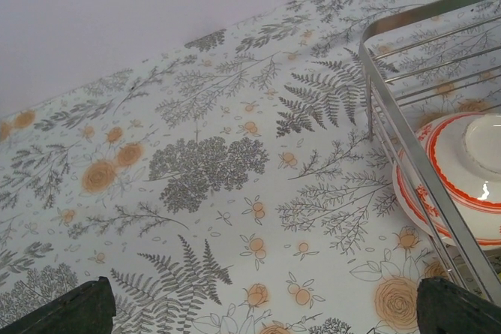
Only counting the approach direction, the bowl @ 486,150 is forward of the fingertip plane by 13.4 cm.
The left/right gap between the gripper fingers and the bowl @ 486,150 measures 15.1 cm right.
